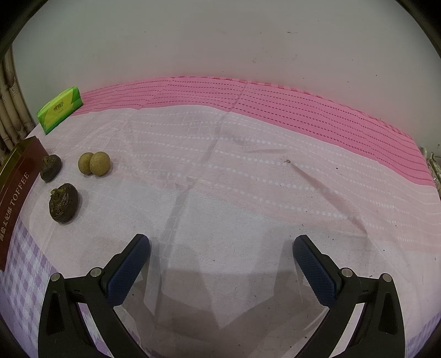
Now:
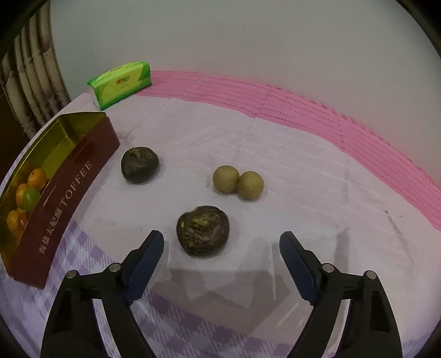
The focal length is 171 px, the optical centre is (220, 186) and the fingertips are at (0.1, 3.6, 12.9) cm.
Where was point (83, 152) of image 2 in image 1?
[22, 166]
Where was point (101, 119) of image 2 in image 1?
[32, 140]
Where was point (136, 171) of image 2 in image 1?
[46, 173]
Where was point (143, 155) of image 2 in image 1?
[49, 160]
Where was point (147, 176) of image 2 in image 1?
[54, 175]
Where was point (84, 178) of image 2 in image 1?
[24, 185]
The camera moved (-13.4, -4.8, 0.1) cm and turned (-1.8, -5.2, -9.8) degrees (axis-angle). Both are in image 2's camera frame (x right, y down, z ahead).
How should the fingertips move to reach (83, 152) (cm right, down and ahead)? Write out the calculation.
Same point in image 1: (22, 166)
Lens distortion: too large to triangulate
Estimated depth ≈ 14.0 cm
Right of the camera ≈ -15.1 cm
Down from the camera ≈ -3.7 cm
From the fingertips = (right, down, depth) - fingertips = (-15.1, -3.7, 14.0) - (0.1, 3.6, 12.9) = (-15.2, -7.3, 1.1) cm
Between the fingers? no
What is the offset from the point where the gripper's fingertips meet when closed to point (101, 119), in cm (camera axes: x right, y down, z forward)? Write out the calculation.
Same point in image 1: (32, 140)
Lens distortion: too large to triangulate
Estimated depth ≈ 15.3 cm
Right of the camera ≈ -14.1 cm
Down from the camera ≈ -8.0 cm
From the fingertips = (right, down, depth) - fingertips = (-14.1, -8.0, 15.3) - (0.1, 3.6, 12.9) = (-14.2, -11.6, 2.4) cm
Between the fingers? no
